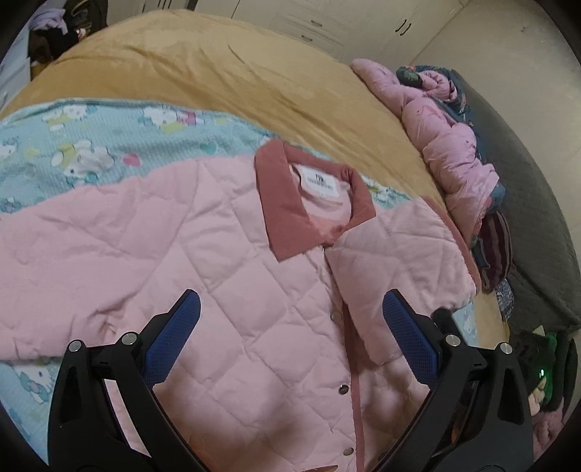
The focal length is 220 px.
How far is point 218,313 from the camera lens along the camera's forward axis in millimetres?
213

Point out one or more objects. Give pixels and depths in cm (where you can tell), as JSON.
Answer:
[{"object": "blue cartoon-print sheet", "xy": [83, 145]}, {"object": "tan bedspread", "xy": [203, 68], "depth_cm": 42.9}, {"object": "pink quilted jacket", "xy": [225, 276], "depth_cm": 23.3}, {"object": "dark grey headboard", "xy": [536, 218]}]

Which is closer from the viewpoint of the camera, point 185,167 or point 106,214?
point 106,214

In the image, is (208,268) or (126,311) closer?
(126,311)

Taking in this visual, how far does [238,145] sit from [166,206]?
181 millimetres

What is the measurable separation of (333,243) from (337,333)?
0.129 metres

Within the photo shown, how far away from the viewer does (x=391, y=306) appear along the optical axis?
9.9cm

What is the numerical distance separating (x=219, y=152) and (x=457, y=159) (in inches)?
34.70

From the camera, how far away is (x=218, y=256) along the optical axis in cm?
23.6

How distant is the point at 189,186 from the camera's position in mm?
247

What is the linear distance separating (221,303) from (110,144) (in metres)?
0.281

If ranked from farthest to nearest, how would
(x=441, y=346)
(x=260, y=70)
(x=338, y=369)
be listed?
(x=260, y=70), (x=338, y=369), (x=441, y=346)

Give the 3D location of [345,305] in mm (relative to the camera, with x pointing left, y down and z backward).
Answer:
(-75, 101, -289)

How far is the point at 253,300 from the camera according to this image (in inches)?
9.33

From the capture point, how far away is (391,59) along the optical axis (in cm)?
182.2

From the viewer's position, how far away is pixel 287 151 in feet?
1.192

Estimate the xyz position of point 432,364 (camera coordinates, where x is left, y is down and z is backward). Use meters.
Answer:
(-0.050, 0.047, -0.056)

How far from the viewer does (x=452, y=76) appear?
86.1cm
